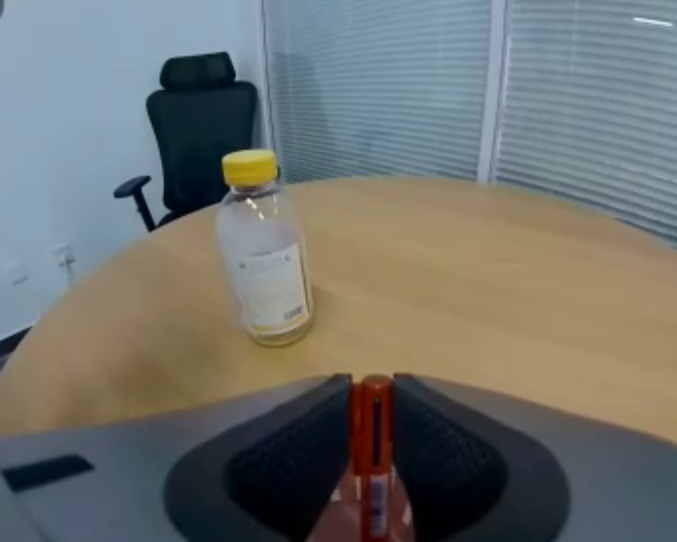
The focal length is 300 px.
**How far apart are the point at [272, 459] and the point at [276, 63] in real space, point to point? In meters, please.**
1.562 meters or so.

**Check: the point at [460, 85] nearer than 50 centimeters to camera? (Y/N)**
N.

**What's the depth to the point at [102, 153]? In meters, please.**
Its depth is about 1.215 meters.

